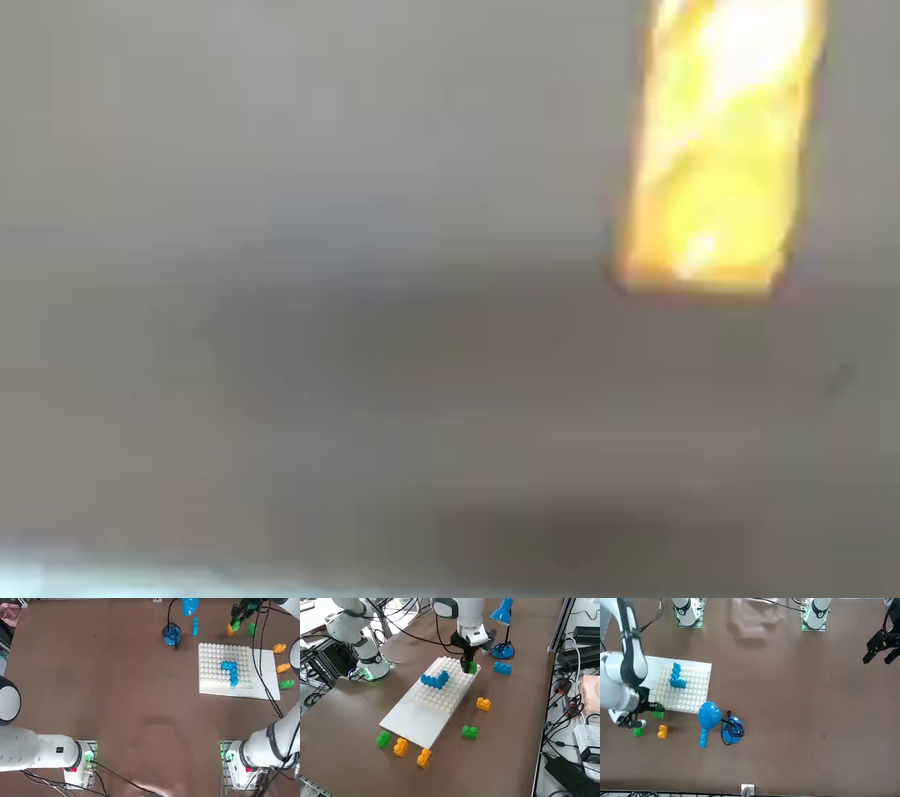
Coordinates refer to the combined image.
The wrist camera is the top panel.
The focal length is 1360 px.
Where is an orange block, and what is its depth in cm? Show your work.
Pixel: (729, 117)
Endpoints: (639, 111), (806, 132)
Apparent span = sqrt((806 - 639)^2 + (132 - 111)^2) = 168 px
Real span: about 3.3 cm
Distance from the camera = focal length * real span / apparent span = 1360 * 3.3 / 168 = 26.7 cm
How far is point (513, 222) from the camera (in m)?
0.316
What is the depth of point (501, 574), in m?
0.335
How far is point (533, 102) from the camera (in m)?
0.310
